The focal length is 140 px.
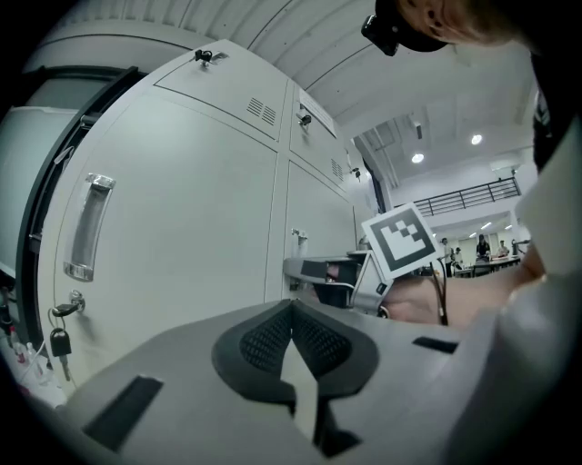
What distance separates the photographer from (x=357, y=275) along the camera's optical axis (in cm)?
14.4

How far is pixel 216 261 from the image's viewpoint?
0.15 metres

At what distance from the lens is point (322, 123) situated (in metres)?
0.43

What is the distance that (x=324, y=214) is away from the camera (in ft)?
1.03

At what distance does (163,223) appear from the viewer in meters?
0.12

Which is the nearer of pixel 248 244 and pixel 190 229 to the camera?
pixel 190 229

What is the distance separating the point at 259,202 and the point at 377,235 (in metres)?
0.16

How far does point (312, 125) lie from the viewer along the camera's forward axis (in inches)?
14.75

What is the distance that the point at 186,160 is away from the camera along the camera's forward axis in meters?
0.14

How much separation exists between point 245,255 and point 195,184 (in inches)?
4.35

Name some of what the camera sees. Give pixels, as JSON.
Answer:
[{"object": "thin black cable", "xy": [440, 292]}]

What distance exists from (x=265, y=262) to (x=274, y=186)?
127 millimetres

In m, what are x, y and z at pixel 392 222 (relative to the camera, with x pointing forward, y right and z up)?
(0.120, 0.104, 0.011)

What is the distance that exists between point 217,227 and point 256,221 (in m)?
0.06

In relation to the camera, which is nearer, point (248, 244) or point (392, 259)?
point (392, 259)

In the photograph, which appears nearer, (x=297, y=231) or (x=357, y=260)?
(x=357, y=260)

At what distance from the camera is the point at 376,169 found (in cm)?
468.4

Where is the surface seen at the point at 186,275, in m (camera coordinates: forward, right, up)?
(0.125, -0.111, -0.046)
